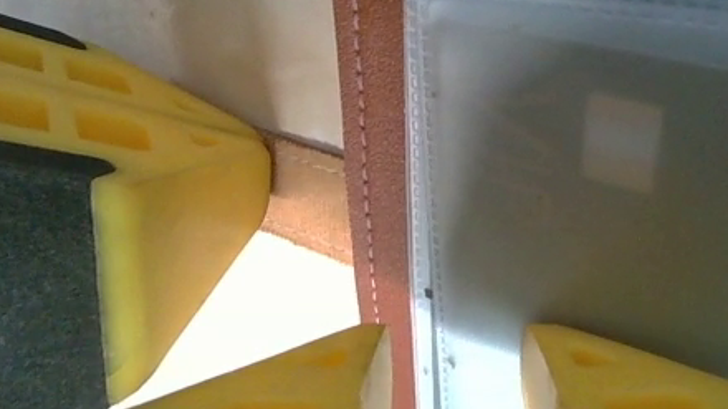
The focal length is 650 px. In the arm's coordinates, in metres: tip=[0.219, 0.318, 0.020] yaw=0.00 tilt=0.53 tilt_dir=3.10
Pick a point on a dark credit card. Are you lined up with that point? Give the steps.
Dark credit card: pixel (705, 202)
Where the gripper would land: (471, 340)
Offset right in the picture ≈ 0.028 m
Offset up in the picture ≈ 0.033 m
Picture right, in the arm's axes = (cos(yaw), sin(yaw)) = (cos(0.00), sin(0.00)) = (1.000, 0.000)
Picture up, in the arm's axes = (-sin(yaw), cos(yaw)) = (0.000, 1.000)
Move = offset right × picture right + offset up × picture up = 0.028 × (1.000, 0.000) + 0.033 × (0.000, 1.000) = (0.028, 0.033) m
Target = tip + move = (0.219, 0.318) + (0.028, 0.033) = (0.247, 0.351) m
Length of the move = √(0.028² + 0.033²) = 0.043 m
Lined up (within 0.02 m)? 0.043 ≥ 0.02, so no
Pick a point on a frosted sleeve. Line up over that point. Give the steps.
Frosted sleeve: pixel (474, 85)
Where the gripper would land: (471, 340)
Offset right in the picture ≈ 0.000 m
Offset up in the picture ≈ 0.041 m
Picture right, in the arm's axes = (cos(yaw), sin(yaw)) = (cos(0.00), sin(0.00)) = (1.000, 0.000)
Picture up, in the arm's axes = (-sin(yaw), cos(yaw)) = (0.000, 1.000)
Move = offset right × picture right + offset up × picture up = 0.000 × (1.000, 0.000) + 0.041 × (0.000, 1.000) = (0.000, 0.041) m
Target = tip + move = (0.219, 0.318) + (0.000, 0.041) = (0.219, 0.359) m
Length of the move = √(0.000² + 0.041²) = 0.041 m
Lined up before the move (within 0.02 m)? 0.041 ≥ 0.02, so no
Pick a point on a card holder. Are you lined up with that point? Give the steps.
Card holder: pixel (371, 120)
Where the gripper would land: (471, 340)
Offset right in the picture ≈ -0.017 m
Offset up in the picture ≈ 0.031 m
Picture right, in the arm's axes = (cos(yaw), sin(yaw)) = (cos(0.00), sin(0.00)) = (1.000, 0.000)
Picture up, in the arm's axes = (-sin(yaw), cos(yaw)) = (0.000, 1.000)
Move = offset right × picture right + offset up × picture up = -0.017 × (1.000, 0.000) + 0.031 × (0.000, 1.000) = (-0.017, 0.031) m
Target = tip + move = (0.219, 0.318) + (-0.017, 0.031) = (0.202, 0.349) m
Length of the move = √((-0.017)² + 0.031²) = 0.035 m
Lined up (within 0.02 m)? 0.035 ≥ 0.02, so no
